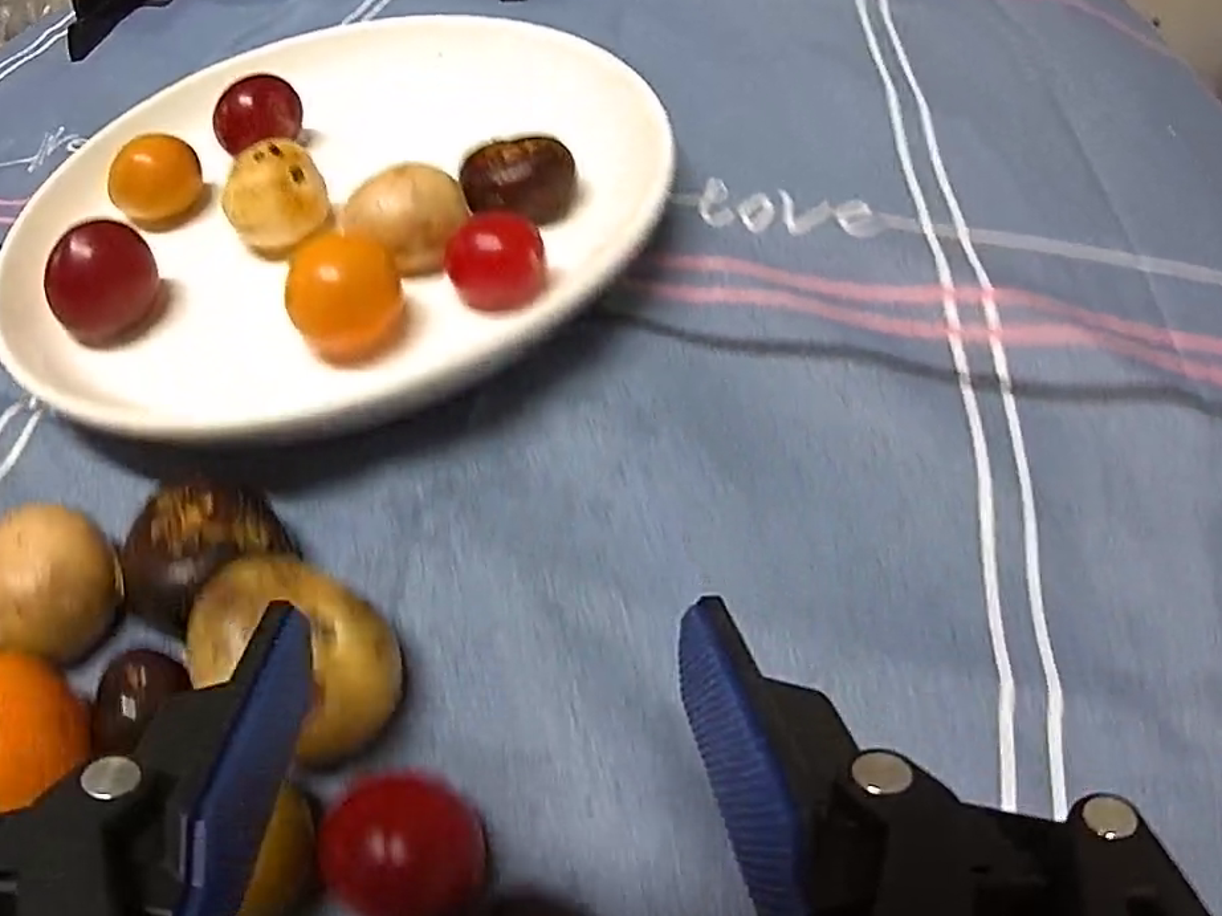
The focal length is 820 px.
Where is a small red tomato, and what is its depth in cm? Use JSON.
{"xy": [493, 260], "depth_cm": 23.6}
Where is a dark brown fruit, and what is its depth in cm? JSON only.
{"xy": [191, 529], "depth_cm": 18.7}
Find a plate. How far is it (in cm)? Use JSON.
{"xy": [220, 367], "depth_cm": 25.2}
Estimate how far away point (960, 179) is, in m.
0.270
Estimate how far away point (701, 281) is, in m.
0.254
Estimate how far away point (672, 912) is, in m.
0.135
